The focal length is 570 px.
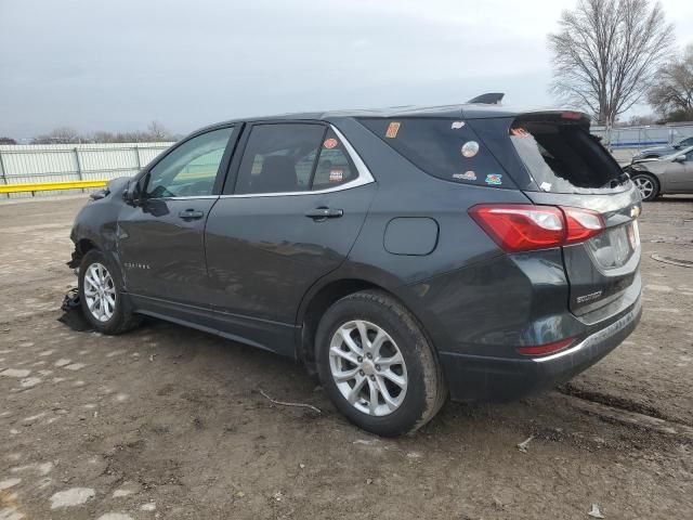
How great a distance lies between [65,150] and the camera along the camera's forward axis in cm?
2638

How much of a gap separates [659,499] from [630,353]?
1842 mm

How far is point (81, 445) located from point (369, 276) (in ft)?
6.03

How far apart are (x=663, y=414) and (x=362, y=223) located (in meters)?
2.06

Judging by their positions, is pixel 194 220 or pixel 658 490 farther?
pixel 194 220

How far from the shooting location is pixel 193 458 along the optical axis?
117 inches

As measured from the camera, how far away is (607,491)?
2.57 meters

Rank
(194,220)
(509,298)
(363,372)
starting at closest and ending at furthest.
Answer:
(509,298)
(363,372)
(194,220)

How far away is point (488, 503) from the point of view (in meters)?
2.53

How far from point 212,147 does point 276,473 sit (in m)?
2.32

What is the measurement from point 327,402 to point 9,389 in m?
2.20

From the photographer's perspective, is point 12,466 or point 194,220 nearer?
point 12,466

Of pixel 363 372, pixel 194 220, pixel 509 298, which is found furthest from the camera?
pixel 194 220

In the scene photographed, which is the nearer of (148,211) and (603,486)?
(603,486)

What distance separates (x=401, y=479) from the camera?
273 centimetres

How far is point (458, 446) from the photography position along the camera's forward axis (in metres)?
3.01

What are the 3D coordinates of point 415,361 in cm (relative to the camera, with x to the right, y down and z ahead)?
(34, 50, 282)

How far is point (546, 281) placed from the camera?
8.32 ft

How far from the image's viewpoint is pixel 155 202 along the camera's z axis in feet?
14.1

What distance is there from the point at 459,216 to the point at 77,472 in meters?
2.28

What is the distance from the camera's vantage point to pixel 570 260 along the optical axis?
2592 mm

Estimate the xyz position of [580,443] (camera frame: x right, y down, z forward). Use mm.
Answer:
(1235, 967, 2990)

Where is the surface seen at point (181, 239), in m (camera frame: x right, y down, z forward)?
(-1.16, -0.14, 4.00)
